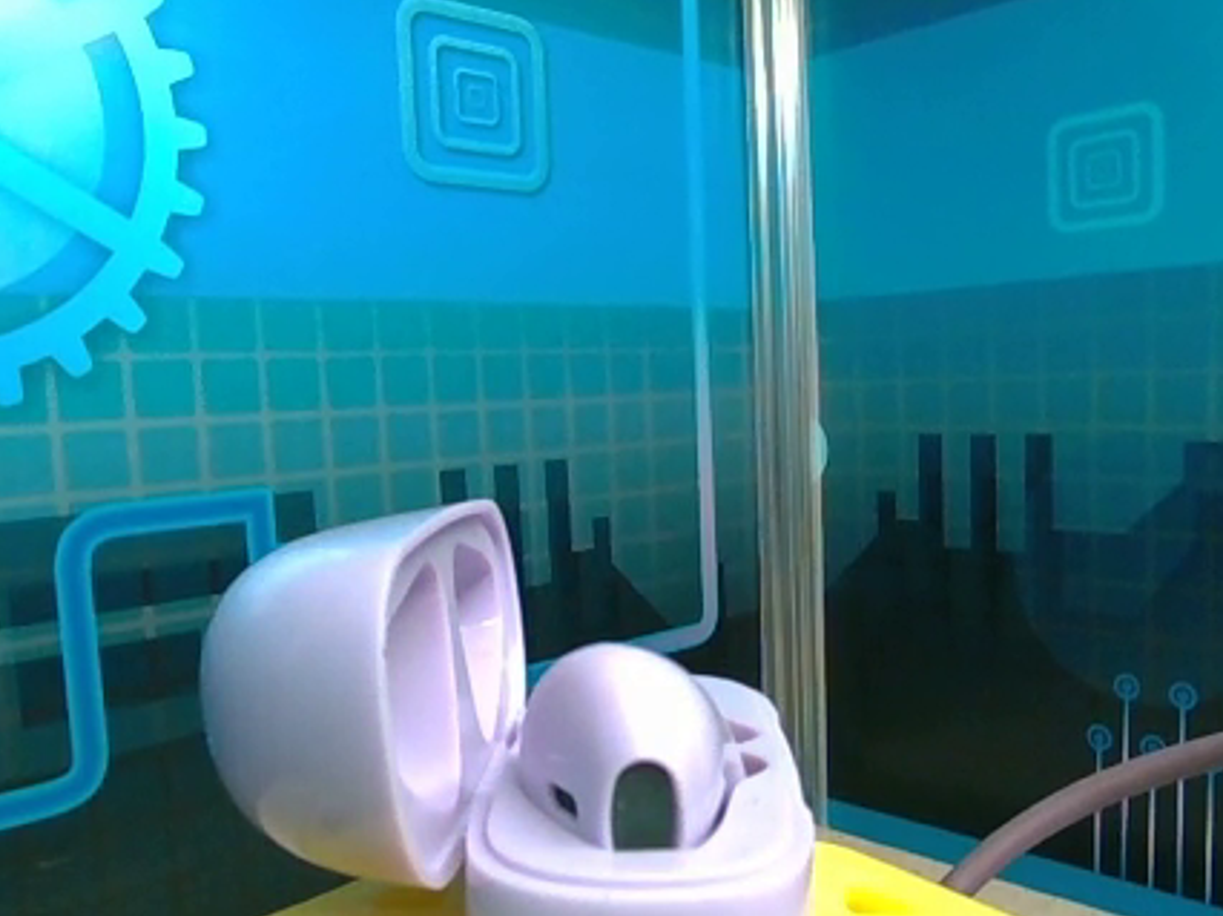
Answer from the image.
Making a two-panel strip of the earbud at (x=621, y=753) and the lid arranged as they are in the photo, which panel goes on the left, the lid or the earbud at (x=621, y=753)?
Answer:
The lid
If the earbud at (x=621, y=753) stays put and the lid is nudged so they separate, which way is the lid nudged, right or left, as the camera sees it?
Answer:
Left
